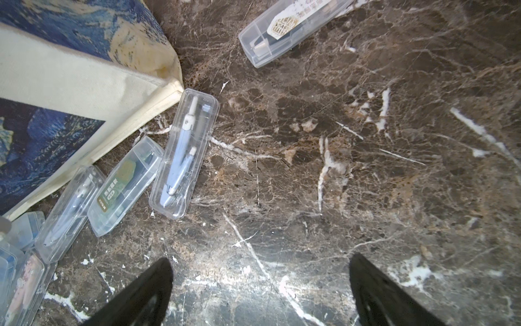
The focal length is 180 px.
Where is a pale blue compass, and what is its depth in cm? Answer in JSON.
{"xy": [180, 153], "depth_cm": 20.9}
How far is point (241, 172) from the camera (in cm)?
20.8
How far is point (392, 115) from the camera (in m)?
0.175
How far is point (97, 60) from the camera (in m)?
0.142
